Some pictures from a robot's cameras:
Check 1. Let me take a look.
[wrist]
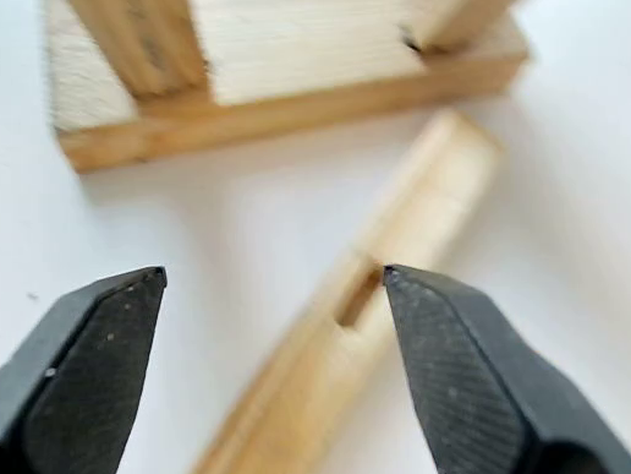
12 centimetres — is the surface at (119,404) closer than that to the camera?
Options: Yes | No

Yes

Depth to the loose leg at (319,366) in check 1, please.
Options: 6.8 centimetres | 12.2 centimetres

12.2 centimetres

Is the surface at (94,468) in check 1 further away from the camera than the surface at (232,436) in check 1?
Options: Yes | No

No

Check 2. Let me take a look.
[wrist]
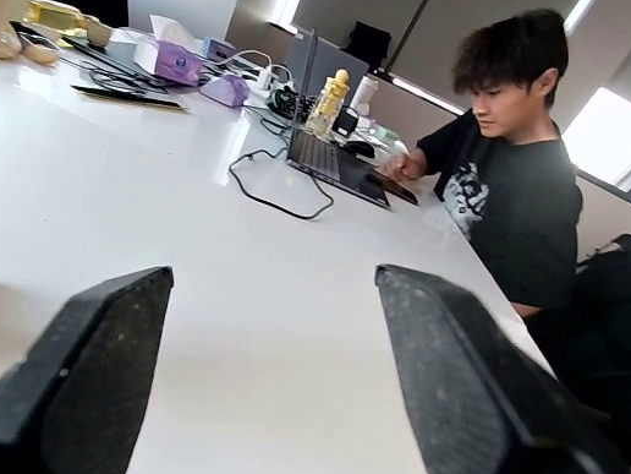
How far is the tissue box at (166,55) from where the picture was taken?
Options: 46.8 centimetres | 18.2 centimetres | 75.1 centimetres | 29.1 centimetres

75.1 centimetres

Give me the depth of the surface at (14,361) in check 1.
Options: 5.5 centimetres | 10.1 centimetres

5.5 centimetres

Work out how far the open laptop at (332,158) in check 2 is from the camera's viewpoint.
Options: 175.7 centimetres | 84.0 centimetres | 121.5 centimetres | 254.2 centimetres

84.0 centimetres

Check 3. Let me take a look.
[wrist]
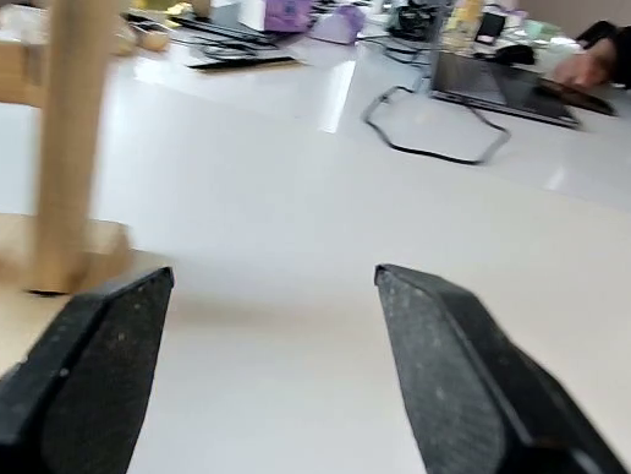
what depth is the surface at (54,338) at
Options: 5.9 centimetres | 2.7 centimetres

5.9 centimetres

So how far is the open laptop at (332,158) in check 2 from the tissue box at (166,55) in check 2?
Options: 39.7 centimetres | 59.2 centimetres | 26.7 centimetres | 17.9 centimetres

39.7 centimetres

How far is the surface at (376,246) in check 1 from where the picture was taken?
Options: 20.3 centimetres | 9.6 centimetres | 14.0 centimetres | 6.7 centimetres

14.0 centimetres

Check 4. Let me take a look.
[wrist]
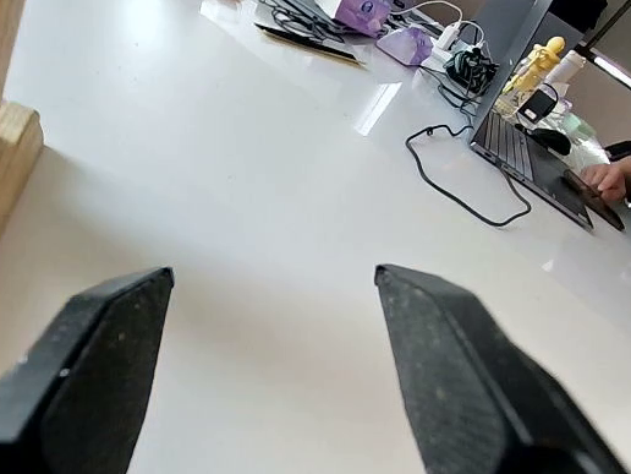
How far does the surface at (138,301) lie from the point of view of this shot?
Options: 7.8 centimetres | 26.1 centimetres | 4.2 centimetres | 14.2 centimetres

7.8 centimetres

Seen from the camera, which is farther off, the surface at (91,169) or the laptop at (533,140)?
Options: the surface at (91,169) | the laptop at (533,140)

the laptop at (533,140)

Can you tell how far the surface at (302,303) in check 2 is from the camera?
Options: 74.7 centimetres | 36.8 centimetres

36.8 centimetres

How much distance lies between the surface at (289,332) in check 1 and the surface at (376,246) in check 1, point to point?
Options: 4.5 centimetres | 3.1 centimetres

4.5 centimetres

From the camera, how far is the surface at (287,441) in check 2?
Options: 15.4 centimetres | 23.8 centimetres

23.8 centimetres

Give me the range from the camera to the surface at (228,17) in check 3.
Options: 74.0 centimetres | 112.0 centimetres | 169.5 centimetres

74.0 centimetres

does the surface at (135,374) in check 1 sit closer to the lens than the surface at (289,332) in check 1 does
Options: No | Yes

Yes

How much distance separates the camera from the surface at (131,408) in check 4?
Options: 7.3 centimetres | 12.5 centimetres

7.3 centimetres

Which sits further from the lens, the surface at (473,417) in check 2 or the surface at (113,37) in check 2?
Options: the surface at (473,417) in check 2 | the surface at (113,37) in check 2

the surface at (113,37) in check 2

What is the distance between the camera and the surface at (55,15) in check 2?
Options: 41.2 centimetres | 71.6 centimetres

71.6 centimetres

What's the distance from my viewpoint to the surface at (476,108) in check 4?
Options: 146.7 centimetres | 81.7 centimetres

81.7 centimetres

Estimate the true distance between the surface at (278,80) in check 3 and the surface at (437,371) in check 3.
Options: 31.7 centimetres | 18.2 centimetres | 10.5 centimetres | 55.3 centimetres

55.3 centimetres

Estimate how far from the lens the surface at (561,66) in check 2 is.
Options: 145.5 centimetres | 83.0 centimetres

83.0 centimetres

